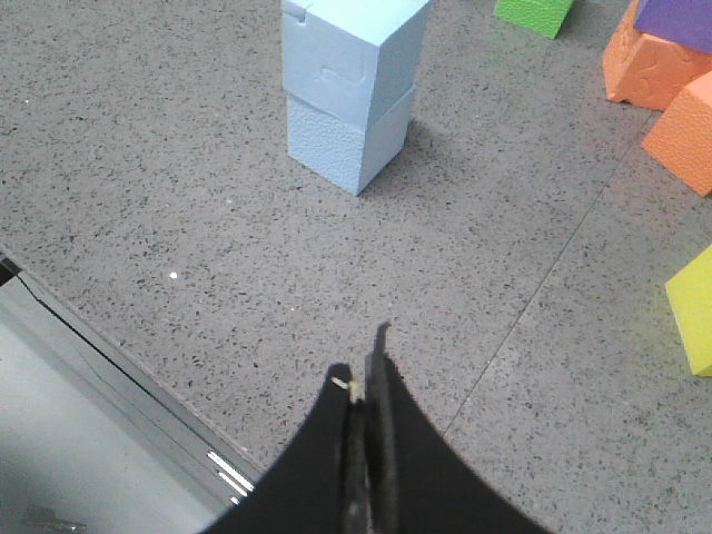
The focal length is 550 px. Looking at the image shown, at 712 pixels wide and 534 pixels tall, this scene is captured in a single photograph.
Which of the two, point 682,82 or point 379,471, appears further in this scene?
point 682,82

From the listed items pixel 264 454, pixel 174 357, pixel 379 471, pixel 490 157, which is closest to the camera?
pixel 379 471

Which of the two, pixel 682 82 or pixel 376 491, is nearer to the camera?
pixel 376 491

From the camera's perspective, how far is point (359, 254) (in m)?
0.347

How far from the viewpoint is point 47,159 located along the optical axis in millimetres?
363

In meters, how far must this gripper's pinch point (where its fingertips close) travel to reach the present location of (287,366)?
0.192

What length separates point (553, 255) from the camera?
361 millimetres

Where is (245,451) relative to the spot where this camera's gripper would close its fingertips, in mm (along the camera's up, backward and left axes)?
(-67, -160, 57)

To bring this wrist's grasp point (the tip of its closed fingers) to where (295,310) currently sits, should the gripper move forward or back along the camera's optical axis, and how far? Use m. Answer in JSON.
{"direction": "forward", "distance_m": 0.205}

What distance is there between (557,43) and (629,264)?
0.751ft

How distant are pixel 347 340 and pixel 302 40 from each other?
0.553 ft

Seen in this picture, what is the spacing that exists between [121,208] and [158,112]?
87mm

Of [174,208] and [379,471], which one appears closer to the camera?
[379,471]

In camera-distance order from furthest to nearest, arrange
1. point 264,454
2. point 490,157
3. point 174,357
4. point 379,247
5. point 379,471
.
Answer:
point 490,157
point 379,247
point 174,357
point 264,454
point 379,471

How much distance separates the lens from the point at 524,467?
11.23 inches

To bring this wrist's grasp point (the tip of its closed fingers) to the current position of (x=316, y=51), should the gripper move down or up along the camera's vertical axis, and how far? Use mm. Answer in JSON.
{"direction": "up", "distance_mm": 142}

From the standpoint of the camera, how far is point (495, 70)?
1.510 ft

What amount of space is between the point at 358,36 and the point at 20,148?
243mm

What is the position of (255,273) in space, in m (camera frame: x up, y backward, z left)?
(-0.011, -0.332, 0.059)

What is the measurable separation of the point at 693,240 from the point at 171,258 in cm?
34.7

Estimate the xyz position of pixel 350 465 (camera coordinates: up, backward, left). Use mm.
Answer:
(-32, -84, 0)

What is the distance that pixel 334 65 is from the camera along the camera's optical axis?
11.79 inches

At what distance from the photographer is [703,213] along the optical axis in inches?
15.56

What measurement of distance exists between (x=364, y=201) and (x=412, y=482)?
0.306 metres

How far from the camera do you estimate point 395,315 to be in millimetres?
326

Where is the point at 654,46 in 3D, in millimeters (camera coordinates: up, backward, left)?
(153, -407, -222)

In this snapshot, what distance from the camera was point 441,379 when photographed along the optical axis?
1.006 ft
